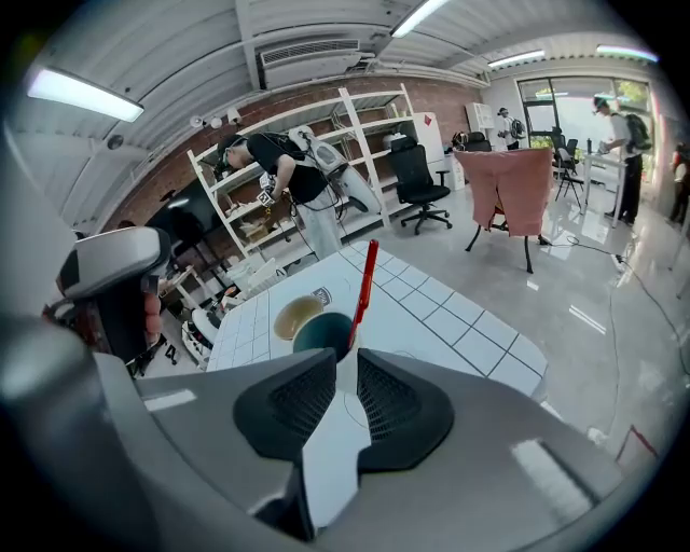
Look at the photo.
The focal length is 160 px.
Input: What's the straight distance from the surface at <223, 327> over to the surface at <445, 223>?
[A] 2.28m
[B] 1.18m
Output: [A] 2.28m
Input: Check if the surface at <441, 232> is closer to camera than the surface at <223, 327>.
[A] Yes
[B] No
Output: [B] No
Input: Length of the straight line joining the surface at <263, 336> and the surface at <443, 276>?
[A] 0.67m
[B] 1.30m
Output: [B] 1.30m
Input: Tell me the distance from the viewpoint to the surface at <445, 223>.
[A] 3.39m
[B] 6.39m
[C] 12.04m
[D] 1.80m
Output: [D] 1.80m
